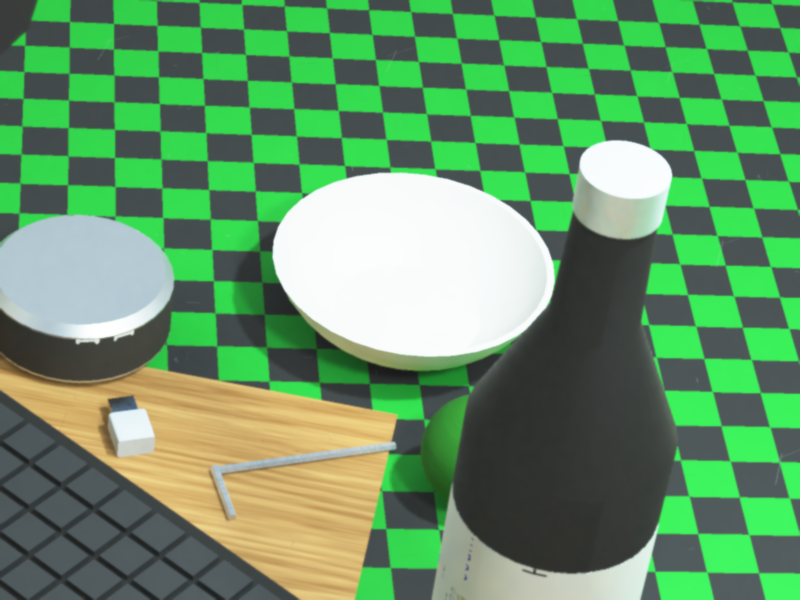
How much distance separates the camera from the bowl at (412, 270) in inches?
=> 50.3 inches.
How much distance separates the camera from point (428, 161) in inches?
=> 53.2 inches.
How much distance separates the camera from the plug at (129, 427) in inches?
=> 45.9 inches.
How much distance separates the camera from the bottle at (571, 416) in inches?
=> 35.5 inches.
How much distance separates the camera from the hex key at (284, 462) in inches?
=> 46.1 inches.
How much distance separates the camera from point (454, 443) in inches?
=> 44.6 inches.
